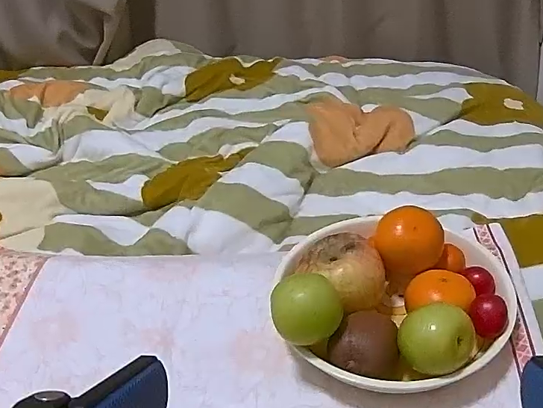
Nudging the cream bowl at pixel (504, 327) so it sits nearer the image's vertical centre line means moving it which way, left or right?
left

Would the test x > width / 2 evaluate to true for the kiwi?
yes

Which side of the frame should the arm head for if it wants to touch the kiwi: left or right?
right

